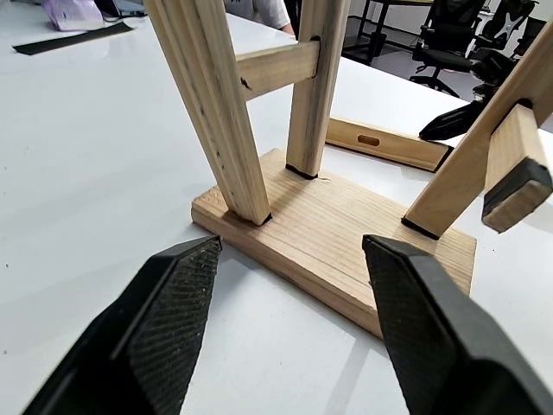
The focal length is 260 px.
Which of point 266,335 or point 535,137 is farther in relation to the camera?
point 266,335

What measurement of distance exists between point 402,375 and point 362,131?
0.34 metres

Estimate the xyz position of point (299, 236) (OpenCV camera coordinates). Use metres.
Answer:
(0.013, 0.010, 0.210)

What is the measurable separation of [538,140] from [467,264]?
127mm

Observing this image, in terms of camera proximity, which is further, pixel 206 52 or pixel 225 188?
pixel 225 188

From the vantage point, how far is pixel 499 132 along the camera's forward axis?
16.1cm

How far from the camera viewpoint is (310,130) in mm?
242

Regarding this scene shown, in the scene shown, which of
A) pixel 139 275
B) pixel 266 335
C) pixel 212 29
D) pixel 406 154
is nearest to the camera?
pixel 139 275

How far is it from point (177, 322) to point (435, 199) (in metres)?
0.22

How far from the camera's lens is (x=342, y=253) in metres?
0.20

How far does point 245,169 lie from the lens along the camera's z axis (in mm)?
175

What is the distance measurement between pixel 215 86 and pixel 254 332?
0.502ft

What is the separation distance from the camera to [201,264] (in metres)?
0.09

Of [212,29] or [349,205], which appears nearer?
[212,29]

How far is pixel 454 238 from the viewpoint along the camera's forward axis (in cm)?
24.3

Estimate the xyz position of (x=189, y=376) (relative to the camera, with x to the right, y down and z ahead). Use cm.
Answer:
(-2.8, 4.5, 7.7)

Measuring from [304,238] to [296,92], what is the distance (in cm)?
12.8

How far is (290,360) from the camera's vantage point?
0.561 ft

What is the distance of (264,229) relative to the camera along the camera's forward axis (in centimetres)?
20.9

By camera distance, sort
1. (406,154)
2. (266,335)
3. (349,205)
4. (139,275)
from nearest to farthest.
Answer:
(139,275) → (266,335) → (349,205) → (406,154)

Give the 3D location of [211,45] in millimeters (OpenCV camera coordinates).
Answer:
(-34, -84, 124)

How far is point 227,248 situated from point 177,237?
4.5 centimetres

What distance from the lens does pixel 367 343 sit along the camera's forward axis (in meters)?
0.18
